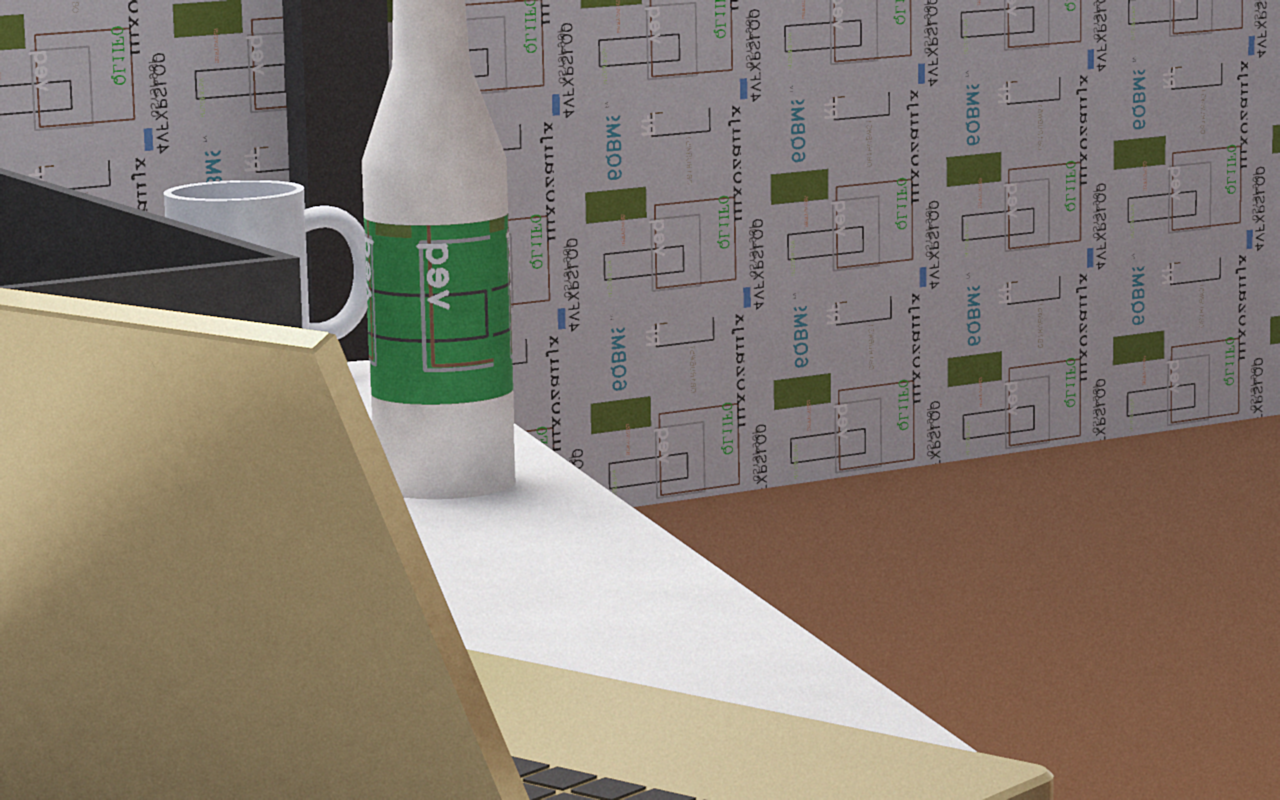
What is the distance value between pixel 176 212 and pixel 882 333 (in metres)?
3.88

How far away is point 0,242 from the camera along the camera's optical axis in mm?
1694

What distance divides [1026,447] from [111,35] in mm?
1627

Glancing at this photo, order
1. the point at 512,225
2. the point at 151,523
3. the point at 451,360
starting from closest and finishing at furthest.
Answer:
the point at 151,523
the point at 451,360
the point at 512,225

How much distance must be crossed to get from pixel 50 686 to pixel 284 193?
80.2cm

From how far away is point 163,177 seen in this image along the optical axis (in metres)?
5.01

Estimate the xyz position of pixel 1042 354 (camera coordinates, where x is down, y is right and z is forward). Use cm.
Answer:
(-7.0, 61.7, 575.6)

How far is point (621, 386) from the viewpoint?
5406mm

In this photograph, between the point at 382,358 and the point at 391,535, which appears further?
the point at 382,358

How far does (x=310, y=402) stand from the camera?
871 millimetres

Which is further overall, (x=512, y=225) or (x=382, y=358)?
(x=512, y=225)

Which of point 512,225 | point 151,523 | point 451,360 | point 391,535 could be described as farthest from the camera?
point 512,225

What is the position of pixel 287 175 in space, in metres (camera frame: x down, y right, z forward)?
(-0.305, -0.479, 5.101)

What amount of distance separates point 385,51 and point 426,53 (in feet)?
11.38

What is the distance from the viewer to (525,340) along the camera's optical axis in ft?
17.45

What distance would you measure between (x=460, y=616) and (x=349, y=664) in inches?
17.18

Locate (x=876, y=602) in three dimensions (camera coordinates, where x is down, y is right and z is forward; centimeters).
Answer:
(26.3, 30.7, 487.1)

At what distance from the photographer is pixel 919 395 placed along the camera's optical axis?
5.66 m

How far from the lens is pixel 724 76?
5.41m

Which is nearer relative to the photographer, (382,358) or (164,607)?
(164,607)

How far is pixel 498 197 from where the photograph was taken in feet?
5.08

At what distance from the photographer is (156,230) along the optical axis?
1.53 metres

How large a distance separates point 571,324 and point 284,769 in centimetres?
437.4
